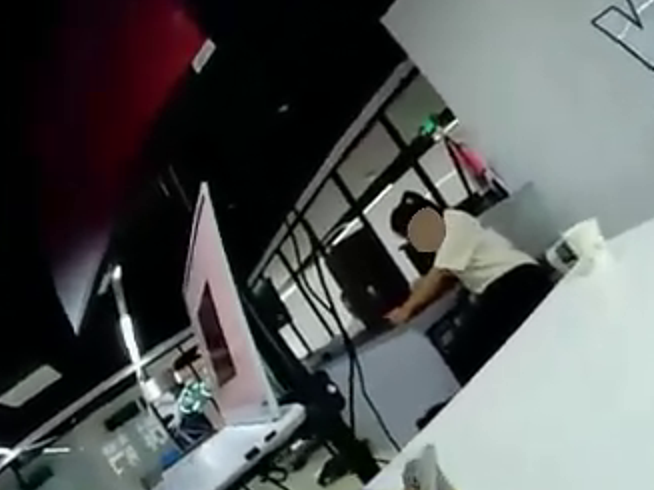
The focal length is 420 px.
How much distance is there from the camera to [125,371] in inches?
198.89

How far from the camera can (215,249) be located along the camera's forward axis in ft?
1.428

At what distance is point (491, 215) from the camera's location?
2.253 metres

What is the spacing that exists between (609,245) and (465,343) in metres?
1.280

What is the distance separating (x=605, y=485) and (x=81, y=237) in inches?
25.92

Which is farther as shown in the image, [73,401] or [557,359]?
[73,401]

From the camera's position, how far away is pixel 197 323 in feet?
2.083

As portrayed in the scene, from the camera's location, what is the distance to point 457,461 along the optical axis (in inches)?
13.61

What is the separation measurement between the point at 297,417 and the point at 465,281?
68.98 inches

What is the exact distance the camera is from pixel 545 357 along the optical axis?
0.440 metres

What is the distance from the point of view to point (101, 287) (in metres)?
0.586

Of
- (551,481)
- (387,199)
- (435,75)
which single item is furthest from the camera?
(387,199)

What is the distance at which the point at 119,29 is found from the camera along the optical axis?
1.278 feet

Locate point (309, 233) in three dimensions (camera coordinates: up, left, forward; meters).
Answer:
(0.147, 0.221, 5.153)

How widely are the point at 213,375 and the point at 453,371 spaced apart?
1.542 metres

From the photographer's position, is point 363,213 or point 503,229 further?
point 363,213

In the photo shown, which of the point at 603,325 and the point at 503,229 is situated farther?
the point at 503,229

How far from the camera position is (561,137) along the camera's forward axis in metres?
2.149

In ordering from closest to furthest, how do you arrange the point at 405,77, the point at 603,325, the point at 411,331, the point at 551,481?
1. the point at 551,481
2. the point at 603,325
3. the point at 411,331
4. the point at 405,77

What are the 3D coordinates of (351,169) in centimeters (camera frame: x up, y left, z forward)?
(80.8, -23.7, 444.6)

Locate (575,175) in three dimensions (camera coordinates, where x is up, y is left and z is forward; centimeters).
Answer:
(45.5, -141.7, 214.4)

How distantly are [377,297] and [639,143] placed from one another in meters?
1.847

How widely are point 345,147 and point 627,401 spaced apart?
13.711ft
